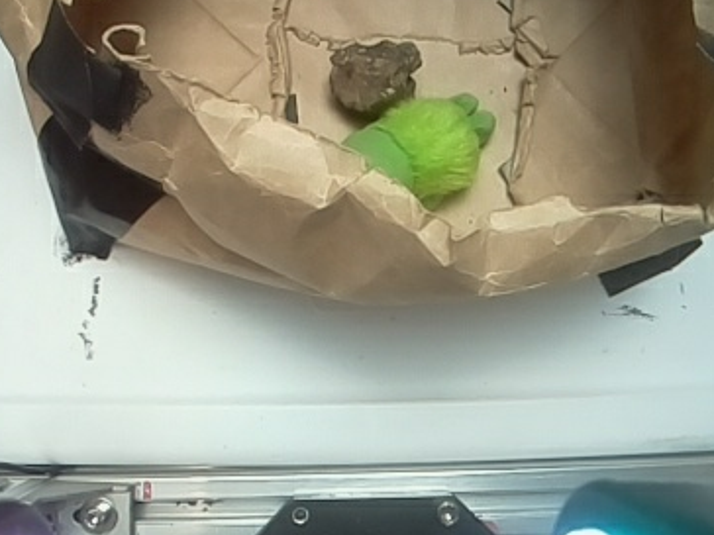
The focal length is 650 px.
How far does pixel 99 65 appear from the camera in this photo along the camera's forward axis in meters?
0.18

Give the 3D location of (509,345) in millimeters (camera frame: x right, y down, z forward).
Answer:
(66, 34, 286)

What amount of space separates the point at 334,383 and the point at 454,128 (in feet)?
0.39

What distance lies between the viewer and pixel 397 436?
0.908 feet

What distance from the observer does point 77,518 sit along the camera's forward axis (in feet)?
0.88

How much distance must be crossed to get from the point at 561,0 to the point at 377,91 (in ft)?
0.34

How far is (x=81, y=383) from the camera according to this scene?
26.8 centimetres

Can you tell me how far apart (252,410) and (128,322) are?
66 mm

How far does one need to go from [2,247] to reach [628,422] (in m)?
0.29

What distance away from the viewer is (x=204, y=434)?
270 millimetres

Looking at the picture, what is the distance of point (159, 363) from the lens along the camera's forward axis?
272 mm

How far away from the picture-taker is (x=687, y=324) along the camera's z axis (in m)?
0.29

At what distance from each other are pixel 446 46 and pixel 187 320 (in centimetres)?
17.0

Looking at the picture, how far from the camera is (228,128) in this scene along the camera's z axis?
17.7 centimetres

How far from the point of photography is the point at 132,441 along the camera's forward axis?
26.7 centimetres

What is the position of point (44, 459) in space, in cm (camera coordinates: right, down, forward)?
(-13.6, 8.4, 26.4)

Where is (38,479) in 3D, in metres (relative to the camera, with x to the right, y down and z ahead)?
(-0.143, 0.095, 0.271)

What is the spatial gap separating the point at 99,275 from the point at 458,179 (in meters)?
0.16
